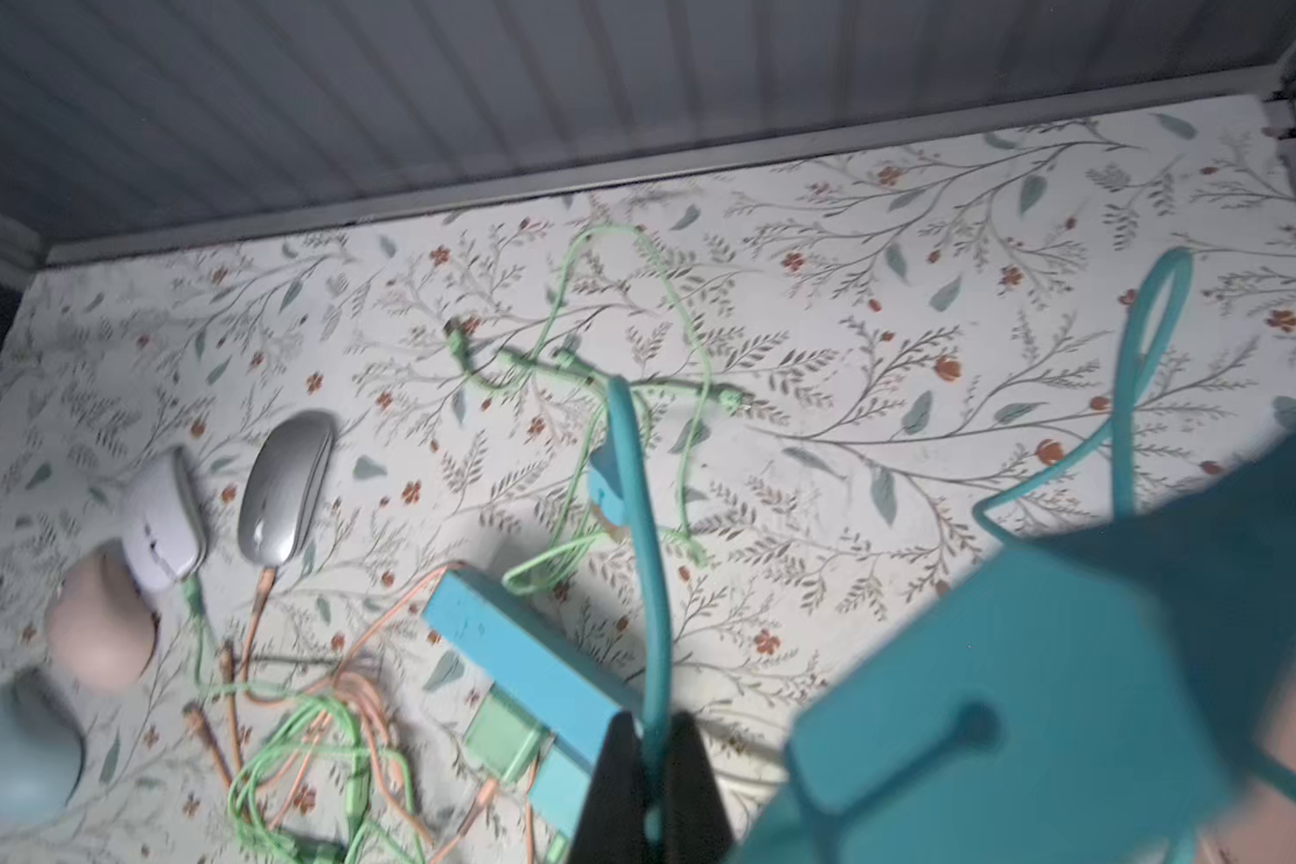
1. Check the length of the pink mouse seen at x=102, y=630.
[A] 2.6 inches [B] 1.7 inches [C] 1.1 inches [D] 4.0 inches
D
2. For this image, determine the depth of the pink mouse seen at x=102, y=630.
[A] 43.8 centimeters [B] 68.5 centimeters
A
